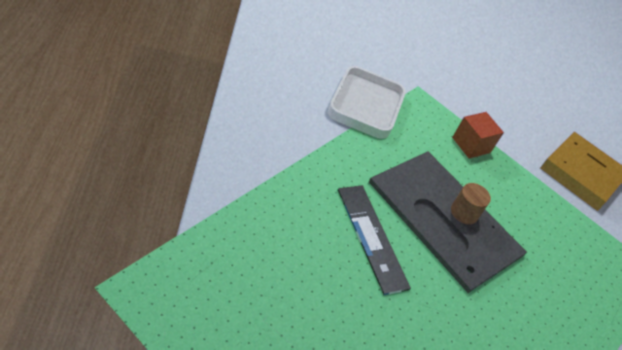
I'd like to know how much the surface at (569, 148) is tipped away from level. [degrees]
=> 1°
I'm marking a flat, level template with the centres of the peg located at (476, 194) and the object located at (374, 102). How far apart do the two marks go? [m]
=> 0.219m
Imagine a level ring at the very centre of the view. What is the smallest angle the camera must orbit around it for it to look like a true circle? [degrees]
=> 43°
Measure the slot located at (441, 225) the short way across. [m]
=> 0.033m
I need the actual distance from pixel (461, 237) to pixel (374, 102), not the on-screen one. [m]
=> 0.245m
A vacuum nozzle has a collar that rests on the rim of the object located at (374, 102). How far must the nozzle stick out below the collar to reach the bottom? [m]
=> 0.013m
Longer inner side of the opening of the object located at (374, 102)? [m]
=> 0.106m
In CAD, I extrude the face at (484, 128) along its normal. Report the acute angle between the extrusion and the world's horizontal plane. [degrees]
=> 90°
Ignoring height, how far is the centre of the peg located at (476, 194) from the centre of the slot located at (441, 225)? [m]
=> 0.044m
